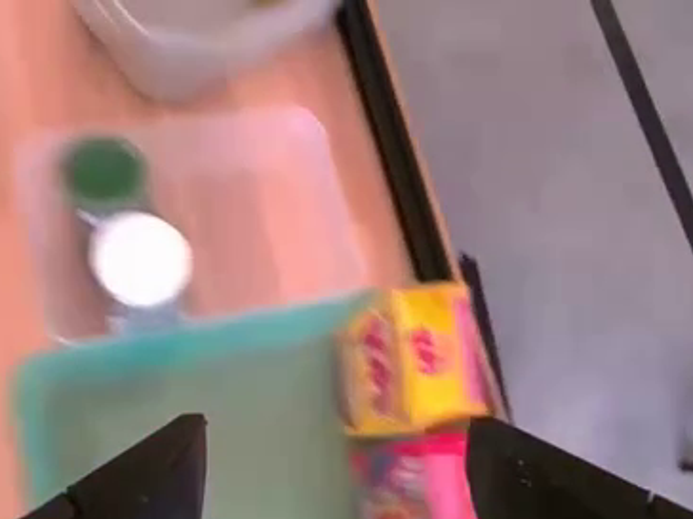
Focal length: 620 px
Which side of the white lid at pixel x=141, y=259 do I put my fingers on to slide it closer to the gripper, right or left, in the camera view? left
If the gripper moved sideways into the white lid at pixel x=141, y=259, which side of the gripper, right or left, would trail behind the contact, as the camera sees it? right
